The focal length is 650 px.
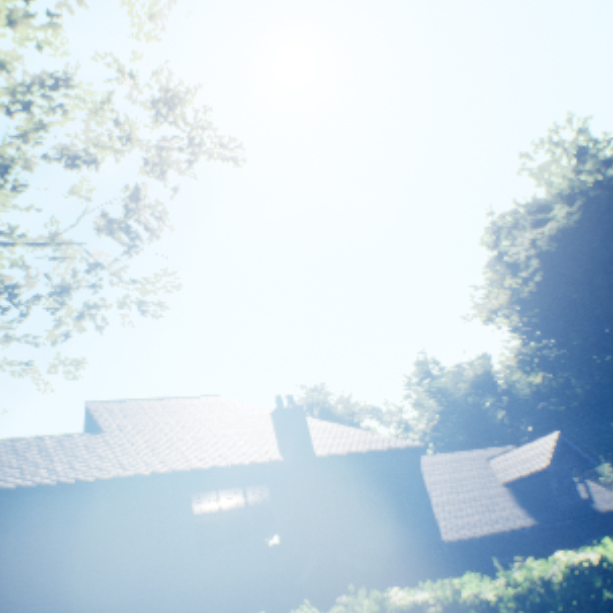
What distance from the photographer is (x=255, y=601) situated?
736 inches

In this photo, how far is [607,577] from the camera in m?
12.3

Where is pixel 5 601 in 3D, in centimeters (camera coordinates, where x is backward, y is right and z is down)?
(-1568, -779, 765)

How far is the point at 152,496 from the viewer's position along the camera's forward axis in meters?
18.8

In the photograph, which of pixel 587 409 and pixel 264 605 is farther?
pixel 587 409

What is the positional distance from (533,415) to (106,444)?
183ft

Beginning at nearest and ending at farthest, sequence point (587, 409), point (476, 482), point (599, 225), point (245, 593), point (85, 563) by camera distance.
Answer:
point (85, 563) < point (245, 593) < point (476, 482) < point (599, 225) < point (587, 409)

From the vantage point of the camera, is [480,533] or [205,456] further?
[480,533]

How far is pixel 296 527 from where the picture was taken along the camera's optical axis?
67.2ft

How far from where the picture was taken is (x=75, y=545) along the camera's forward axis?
17130 mm

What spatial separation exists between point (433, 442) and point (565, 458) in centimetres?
4647

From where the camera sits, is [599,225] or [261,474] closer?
[261,474]

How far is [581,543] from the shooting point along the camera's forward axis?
25.8 metres

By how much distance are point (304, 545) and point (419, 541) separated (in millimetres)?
4682

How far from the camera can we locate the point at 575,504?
27.0 metres

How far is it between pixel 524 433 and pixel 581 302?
24712 mm

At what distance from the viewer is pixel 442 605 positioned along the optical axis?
10445mm

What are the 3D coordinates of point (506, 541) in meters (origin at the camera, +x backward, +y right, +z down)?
(-24.16, 7.32, 8.80)

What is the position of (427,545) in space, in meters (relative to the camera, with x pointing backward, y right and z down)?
(-22.47, 4.14, 8.40)

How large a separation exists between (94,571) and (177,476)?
3.54 meters

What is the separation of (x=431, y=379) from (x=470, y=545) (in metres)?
53.7

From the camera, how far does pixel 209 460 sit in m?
20.3

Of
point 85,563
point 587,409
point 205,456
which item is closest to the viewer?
point 85,563
